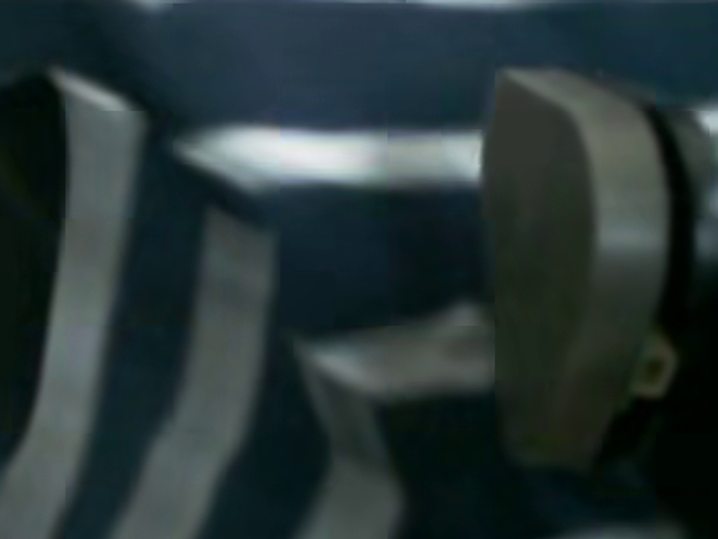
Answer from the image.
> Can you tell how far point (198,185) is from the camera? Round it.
About 14 cm from the camera.
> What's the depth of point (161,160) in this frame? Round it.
14 cm, roughly.
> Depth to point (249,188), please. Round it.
Approximately 13 cm.
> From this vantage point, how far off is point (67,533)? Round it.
Its depth is about 14 cm.
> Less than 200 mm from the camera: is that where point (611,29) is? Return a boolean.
true
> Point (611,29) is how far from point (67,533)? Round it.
Close to 11 cm.
